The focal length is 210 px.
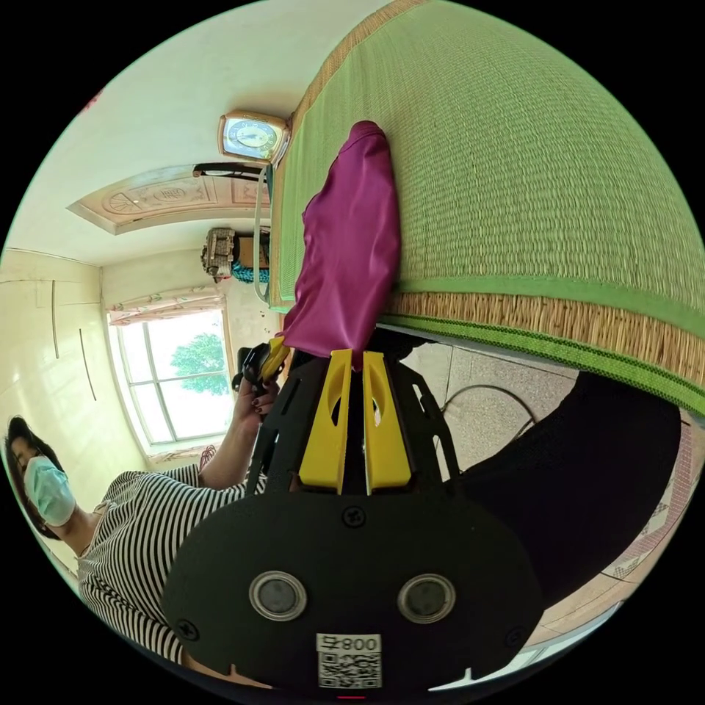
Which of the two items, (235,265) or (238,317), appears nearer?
(235,265)

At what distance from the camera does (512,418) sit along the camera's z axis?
1.900 ft

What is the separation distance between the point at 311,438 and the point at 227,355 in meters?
3.538

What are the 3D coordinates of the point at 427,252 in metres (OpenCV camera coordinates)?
(0.070, -0.102, 0.180)

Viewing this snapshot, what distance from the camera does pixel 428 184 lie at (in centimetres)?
15.9

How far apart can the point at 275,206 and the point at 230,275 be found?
6.321 ft

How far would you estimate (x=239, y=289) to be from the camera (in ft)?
9.029

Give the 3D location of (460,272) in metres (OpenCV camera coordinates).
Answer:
(0.089, -0.072, 0.153)

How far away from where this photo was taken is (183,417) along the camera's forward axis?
113.69 inches

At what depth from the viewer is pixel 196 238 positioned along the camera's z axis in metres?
1.914

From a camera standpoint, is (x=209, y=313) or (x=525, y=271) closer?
(x=525, y=271)

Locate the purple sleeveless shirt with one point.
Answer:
(346, 250)

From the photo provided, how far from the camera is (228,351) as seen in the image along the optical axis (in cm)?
294.0

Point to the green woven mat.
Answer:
(515, 147)

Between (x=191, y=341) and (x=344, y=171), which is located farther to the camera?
(x=191, y=341)

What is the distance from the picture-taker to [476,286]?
14.2 cm

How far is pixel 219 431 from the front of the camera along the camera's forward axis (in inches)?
130.08

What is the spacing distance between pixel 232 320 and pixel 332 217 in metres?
3.149

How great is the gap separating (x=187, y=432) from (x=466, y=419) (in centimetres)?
439.5
